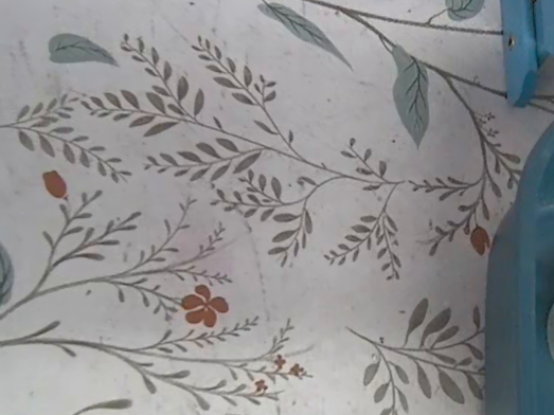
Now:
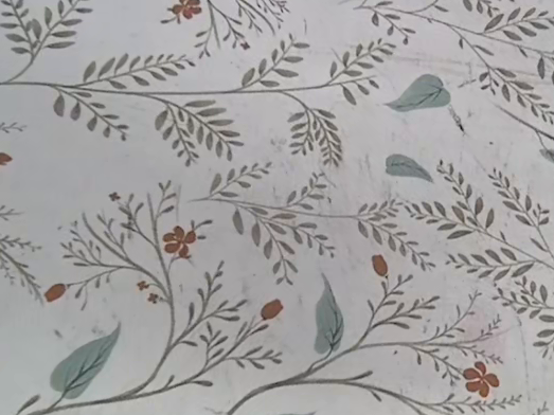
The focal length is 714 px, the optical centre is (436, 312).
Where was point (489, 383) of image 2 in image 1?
[216, 309]
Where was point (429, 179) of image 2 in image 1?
[112, 62]
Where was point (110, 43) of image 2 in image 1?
out of view
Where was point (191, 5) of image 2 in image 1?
out of view
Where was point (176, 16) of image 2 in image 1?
out of view
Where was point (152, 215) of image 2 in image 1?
out of view
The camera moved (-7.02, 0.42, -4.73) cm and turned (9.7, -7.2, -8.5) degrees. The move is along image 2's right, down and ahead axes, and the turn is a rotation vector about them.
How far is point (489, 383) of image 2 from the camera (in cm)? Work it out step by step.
In image 1: (216, 309)
Lens distortion: small
Corrected for the turn = (216, 309) rotated by (-9.7, 7.2, 8.5) degrees = (303, 403)
Parallax in x = 303 - 489 = -186 px
Pixels from centre = 303 - 436 = -133 px
Depth = (focal length * move right - pixels from centre * move ahead) / parallax = (714 * (-7.02) - (-133) * (-4.73)) / (-186) = (-5012.28 - 629.09) / (-186) = -5641.37 / (-186) = 30.3 cm
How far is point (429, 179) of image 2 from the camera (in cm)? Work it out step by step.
In image 1: (112, 62)
Lens distortion: small, but non-square pixels can throw off triangulation
Estimated depth: about 32.4 cm
